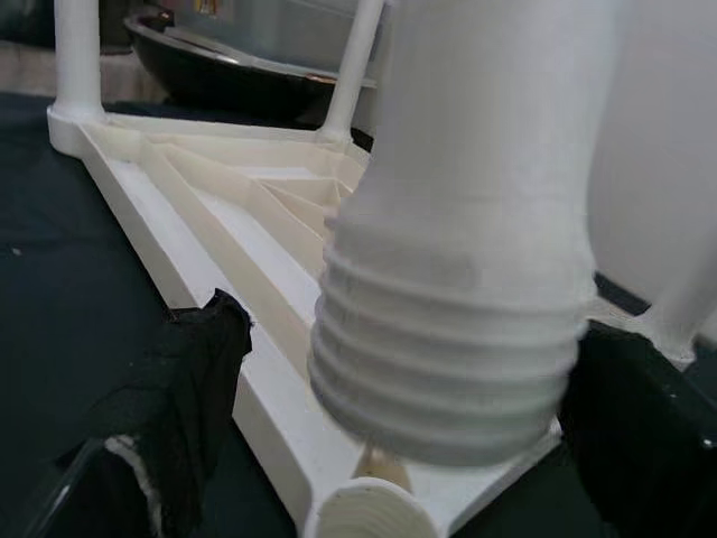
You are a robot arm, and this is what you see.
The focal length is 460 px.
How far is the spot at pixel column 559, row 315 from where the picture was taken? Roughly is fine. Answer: 8 centimetres
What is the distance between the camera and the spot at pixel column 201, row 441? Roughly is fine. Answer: 7 centimetres
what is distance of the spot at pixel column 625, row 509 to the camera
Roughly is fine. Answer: 7 centimetres
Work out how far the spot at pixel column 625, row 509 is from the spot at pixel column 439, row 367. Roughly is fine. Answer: 4 centimetres
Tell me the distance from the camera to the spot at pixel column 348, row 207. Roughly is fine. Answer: 8 centimetres
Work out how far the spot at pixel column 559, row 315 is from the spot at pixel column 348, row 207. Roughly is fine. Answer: 4 centimetres
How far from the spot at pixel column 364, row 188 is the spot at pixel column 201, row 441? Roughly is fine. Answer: 5 centimetres
